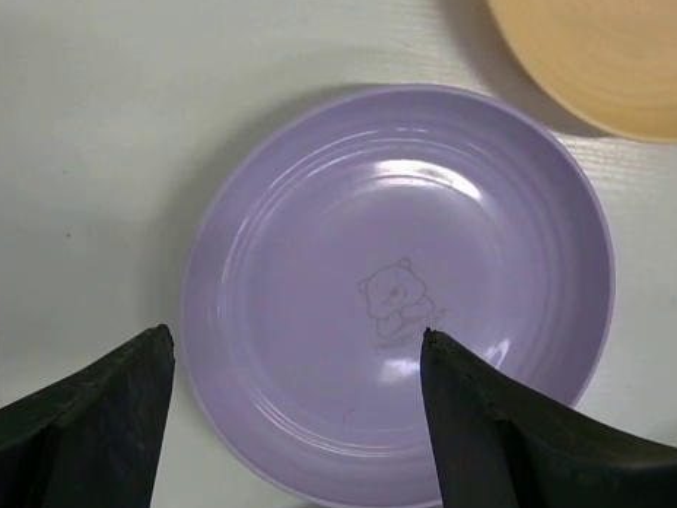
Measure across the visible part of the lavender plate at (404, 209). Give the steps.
Actual size ≈ 19.4 cm
Opposite edges: (212, 423), (572, 159)
Size in the image = √((572 − 212)² + (423 − 159)²) = 446 px
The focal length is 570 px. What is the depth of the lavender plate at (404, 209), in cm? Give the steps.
Depth = focal length × actual size / size in the image = 570 × 19.4 / 446 = 24.8 cm
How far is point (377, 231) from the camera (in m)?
0.262
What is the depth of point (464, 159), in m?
0.257
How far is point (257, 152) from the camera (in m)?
0.223
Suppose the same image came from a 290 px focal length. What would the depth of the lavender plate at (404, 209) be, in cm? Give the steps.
Depth = focal length × actual size / size in the image = 290 × 19.4 / 446 = 12.6 cm
